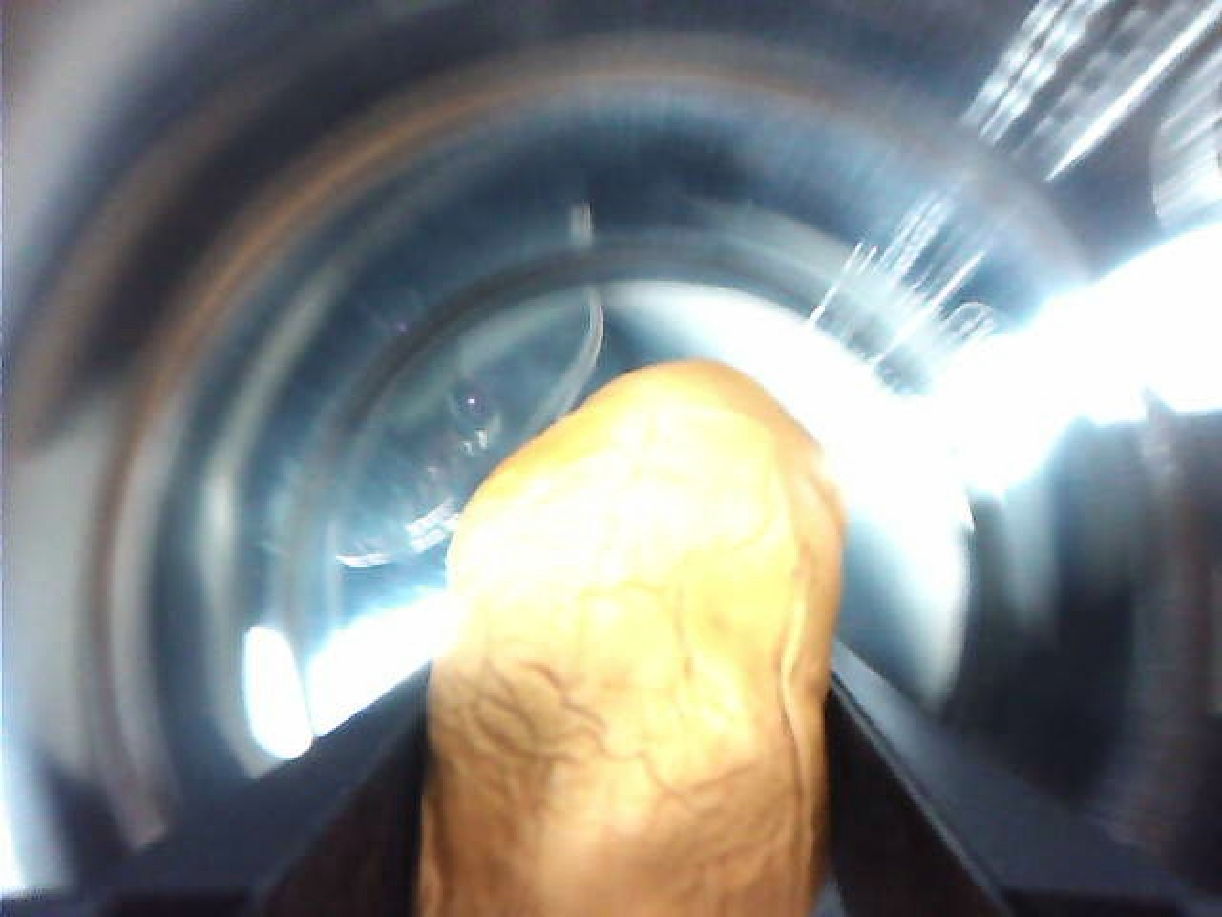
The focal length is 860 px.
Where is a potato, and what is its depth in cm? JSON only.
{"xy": [631, 682], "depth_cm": 8.6}
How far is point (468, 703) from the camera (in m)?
0.091
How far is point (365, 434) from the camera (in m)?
0.166
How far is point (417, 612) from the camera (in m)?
0.164
